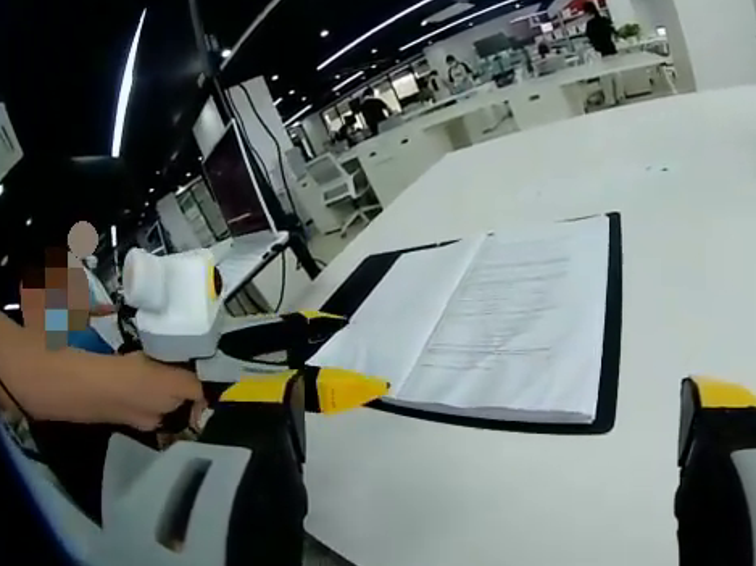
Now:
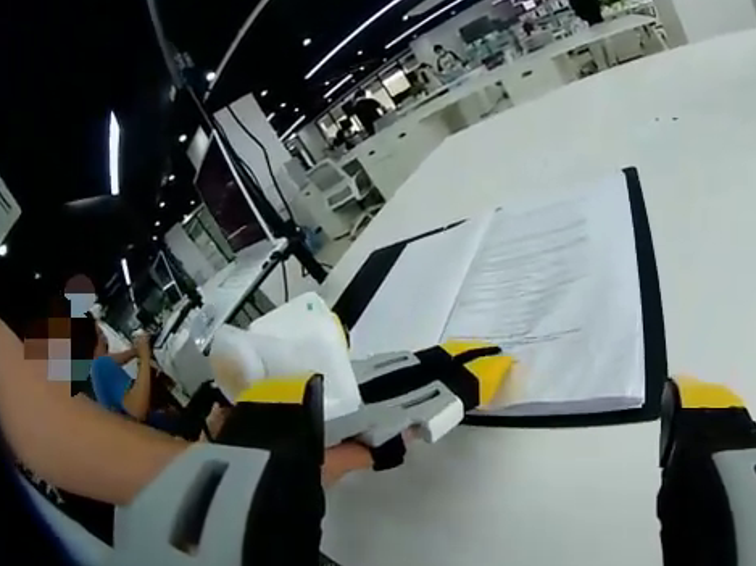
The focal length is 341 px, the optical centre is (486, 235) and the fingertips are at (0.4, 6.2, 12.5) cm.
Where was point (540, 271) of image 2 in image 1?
[521, 296]
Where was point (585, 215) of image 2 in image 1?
[568, 252]
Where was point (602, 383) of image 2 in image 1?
[560, 398]
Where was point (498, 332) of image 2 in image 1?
[477, 343]
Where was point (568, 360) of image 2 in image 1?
[534, 374]
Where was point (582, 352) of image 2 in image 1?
[547, 369]
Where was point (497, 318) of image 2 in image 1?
[477, 330]
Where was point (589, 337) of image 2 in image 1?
[554, 357]
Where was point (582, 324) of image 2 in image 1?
[551, 346]
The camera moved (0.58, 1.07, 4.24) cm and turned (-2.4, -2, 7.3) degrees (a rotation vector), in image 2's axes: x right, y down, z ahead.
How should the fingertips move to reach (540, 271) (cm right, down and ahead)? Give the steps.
Same point in image 1: (521, 296)
Lens distortion: small
Corrected for the turn = (521, 296) rotated by (2.4, 2, -7.3) degrees = (539, 276)
Shift in y = 276 - 271 = 5 px, too small to triangulate
Depth by eye ≈ 31.5 cm
Right of the camera = (x - centre x) × depth / focal length = (540 - 486) × 31.5 / 341 = 5.0 cm
Down from the camera = (y - centre y) × depth / focal length = (271 - 235) × 31.5 / 341 = 3.3 cm
Offset = (right, down, depth) - fingertips = (5.0, 3.3, 31.5) - (0.4, 6.2, 12.5) = (4.6, -2.9, 19.0) cm
Is that point where the fingertips would close? no
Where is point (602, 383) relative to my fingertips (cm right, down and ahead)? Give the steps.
Same point in image 1: (560, 398)
Lens distortion: too large to triangulate
Depth by eye ≈ 19.2 cm
Right of the camera ≈ 7.3 cm
Down from the camera ≈ 9.4 cm
Offset = (right, down, depth) - fingertips = (7.3, 9.4, 19.2) - (0.4, 6.2, 12.5) = (6.9, 3.2, 6.7) cm
Is that point where the fingertips would close? no
